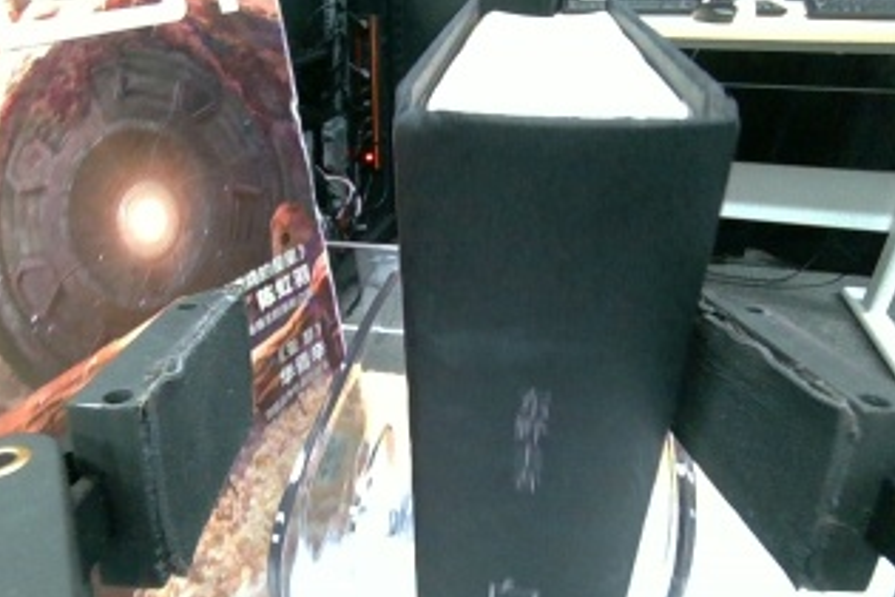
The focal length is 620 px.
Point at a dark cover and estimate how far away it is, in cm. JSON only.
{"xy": [561, 208], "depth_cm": 7.0}
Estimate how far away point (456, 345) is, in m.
0.081
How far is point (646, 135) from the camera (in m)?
0.066
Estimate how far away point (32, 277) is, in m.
0.148
